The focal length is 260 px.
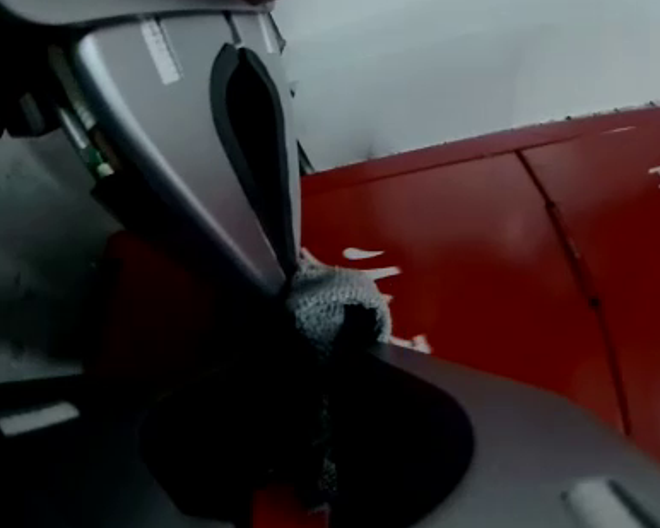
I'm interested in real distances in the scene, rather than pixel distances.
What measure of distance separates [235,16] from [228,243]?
0.089 meters

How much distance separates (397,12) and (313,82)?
154 millimetres

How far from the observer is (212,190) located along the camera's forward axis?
0.231ft

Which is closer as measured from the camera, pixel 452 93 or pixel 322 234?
pixel 322 234

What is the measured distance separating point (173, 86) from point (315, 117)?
1.122 ft

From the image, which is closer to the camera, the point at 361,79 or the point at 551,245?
the point at 551,245

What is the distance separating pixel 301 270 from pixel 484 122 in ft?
1.354

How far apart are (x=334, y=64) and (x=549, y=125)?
27.3 cm

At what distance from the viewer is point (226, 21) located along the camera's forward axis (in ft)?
0.211

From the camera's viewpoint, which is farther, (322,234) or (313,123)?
(313,123)

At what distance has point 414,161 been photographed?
0.467 ft

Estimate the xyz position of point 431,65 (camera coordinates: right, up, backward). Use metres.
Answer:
(0.142, 0.258, -0.270)

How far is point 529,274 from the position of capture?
0.100 metres

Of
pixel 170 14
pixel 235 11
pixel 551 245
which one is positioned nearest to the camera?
pixel 170 14

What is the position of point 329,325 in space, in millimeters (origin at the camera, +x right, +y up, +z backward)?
(0, -20, -86)

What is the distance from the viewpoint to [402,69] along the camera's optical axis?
278 mm

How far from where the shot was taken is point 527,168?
0.380ft

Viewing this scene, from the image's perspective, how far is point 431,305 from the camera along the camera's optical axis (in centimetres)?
11.2

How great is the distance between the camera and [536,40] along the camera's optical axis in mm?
214

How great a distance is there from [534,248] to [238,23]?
0.528 feet

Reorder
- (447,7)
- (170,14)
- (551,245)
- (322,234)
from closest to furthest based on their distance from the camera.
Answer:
(170,14) < (551,245) < (322,234) < (447,7)

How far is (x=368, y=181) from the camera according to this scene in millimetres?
147

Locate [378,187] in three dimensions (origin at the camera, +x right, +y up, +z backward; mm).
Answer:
(29, 44, -144)
